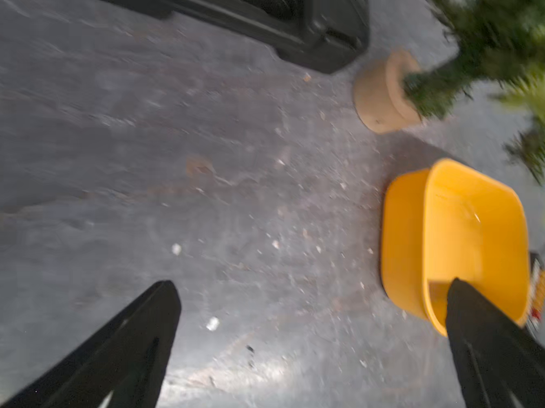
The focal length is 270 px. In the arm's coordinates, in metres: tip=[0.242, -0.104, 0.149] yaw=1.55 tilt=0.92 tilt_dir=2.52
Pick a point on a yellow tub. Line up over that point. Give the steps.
Yellow tub: at (454, 222)
Where the gripper would land: (198, 283)
Offset right in the image ~ 0.354 m
Offset up in the image ~ 0.052 m
Image right, in the arm's axes = (cos(yaw), sin(yaw)) = (cos(1.55), sin(1.55)) = (0.021, 1.000)
Image up, in the arm's axes = (-sin(yaw), cos(yaw)) = (-1.000, 0.021)
Move = offset right * image right + offset up * image up = 0.354 * (0.021, 1.000) + 0.052 * (-1.000, 0.021) = (-0.045, 0.355) m
Target = tip + move = (0.242, -0.104) + (-0.045, 0.355) = (0.197, 0.251) m
Length of the move = sqrt((-0.045)**2 + 0.355**2) = 0.358 m
Lined up before the move (within 0.02 m)? 0.358 >= 0.02, so no
